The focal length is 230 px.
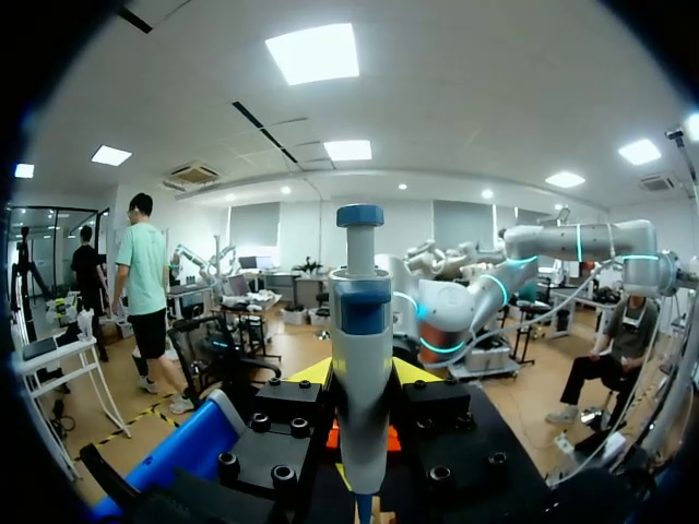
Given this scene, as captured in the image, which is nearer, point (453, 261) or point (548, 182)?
point (453, 261)

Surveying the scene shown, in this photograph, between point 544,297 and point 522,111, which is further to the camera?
point 544,297

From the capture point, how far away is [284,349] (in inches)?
106.25

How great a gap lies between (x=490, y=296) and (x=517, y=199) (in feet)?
16.98

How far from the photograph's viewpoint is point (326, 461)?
0.38m

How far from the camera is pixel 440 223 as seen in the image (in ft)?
16.96

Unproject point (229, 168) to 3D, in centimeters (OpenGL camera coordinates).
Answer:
(-214.5, 172.1, -308.9)

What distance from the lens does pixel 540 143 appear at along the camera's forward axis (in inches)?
74.37

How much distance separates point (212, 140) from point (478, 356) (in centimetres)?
379.2

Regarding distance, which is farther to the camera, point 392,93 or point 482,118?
point 482,118

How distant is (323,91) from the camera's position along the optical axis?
1552mm

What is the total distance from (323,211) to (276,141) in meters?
2.87

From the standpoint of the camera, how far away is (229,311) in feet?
5.42

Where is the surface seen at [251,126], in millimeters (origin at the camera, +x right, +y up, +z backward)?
(-1203, 1630, -1977)

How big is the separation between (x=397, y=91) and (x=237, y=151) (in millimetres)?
2225

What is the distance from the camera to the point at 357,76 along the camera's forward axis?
4.510 ft

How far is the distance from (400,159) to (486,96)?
6.326ft

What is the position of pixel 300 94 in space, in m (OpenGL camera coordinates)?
(-0.533, 1.599, -1.564)

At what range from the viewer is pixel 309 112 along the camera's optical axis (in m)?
1.90

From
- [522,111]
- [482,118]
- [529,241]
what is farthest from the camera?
[482,118]

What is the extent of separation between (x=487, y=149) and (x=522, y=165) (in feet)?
2.72

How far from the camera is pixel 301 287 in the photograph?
13.531 feet

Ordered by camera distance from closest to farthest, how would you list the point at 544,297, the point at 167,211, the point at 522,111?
the point at 522,111, the point at 544,297, the point at 167,211
